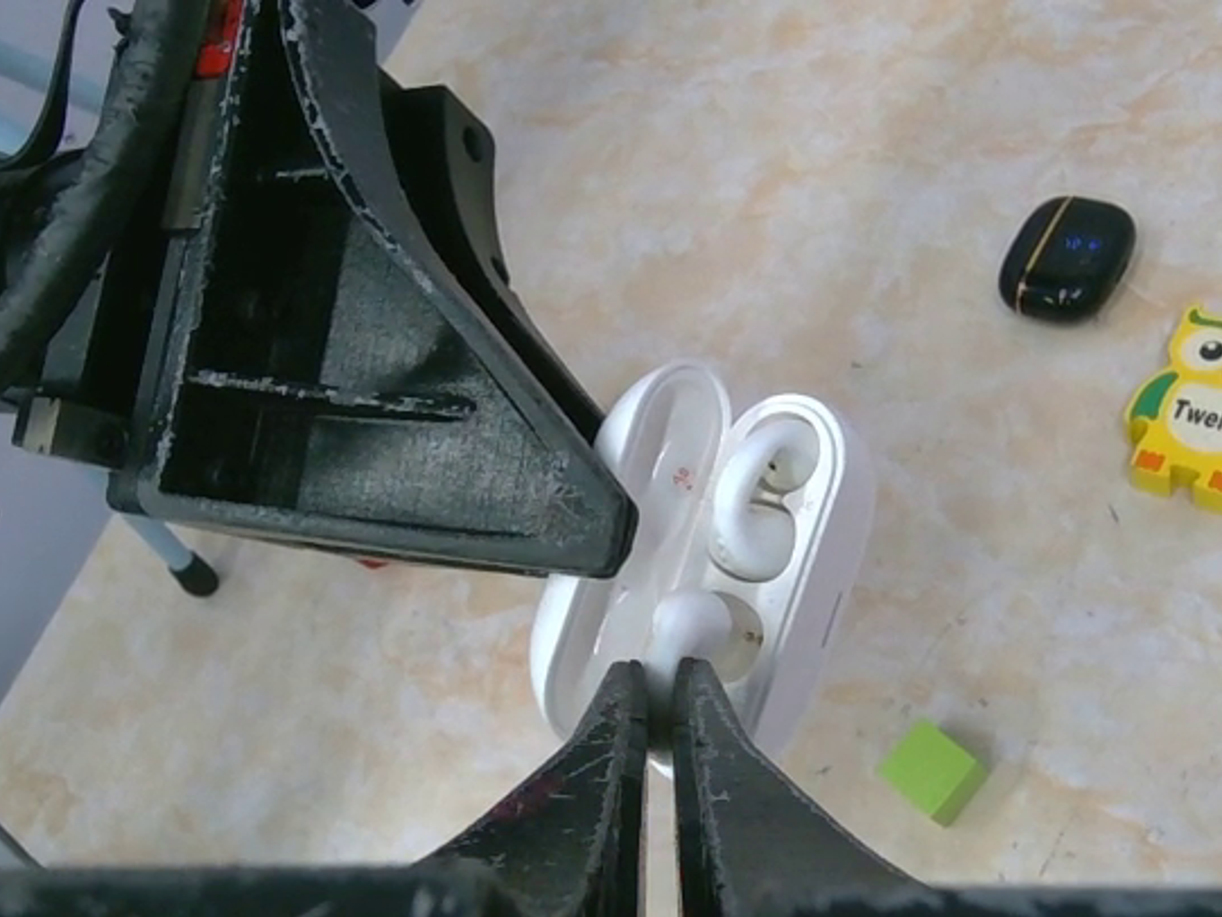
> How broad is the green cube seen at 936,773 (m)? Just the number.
0.029
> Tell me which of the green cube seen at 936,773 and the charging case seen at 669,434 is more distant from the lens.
green cube
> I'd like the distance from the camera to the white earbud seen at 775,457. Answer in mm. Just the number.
157
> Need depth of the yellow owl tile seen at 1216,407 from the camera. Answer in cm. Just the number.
34.0
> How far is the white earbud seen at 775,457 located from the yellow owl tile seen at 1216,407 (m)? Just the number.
0.252
